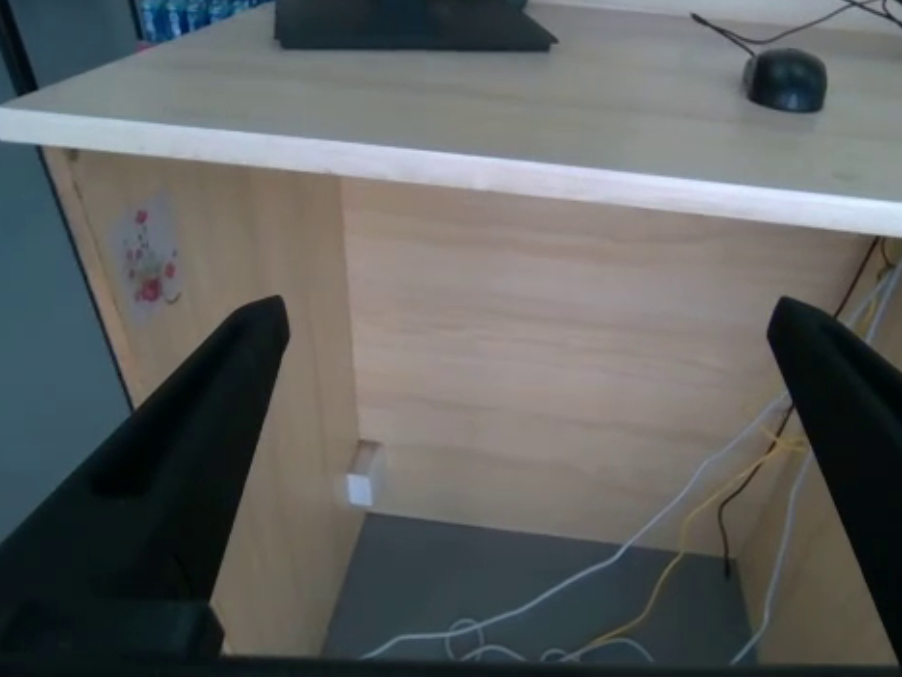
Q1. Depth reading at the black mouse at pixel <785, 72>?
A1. 41.9 cm or so.

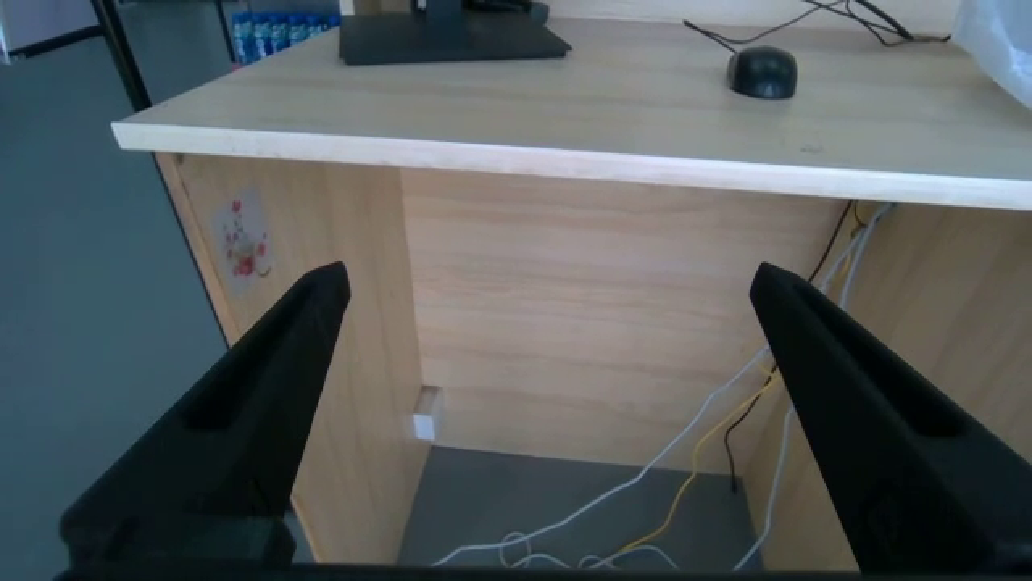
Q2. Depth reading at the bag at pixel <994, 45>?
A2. 38.6 cm or so.

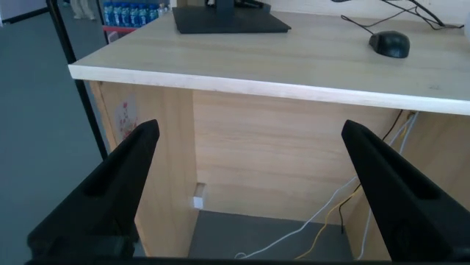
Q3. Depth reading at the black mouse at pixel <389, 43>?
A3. 39.0 cm or so.

